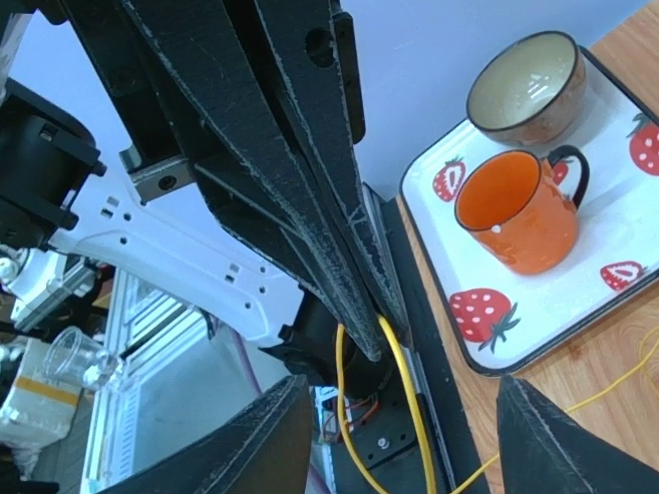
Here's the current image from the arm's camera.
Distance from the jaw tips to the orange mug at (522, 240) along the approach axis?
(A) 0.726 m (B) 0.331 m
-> (B) 0.331 m
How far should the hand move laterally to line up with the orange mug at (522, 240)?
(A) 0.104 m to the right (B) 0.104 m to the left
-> (A) 0.104 m to the right
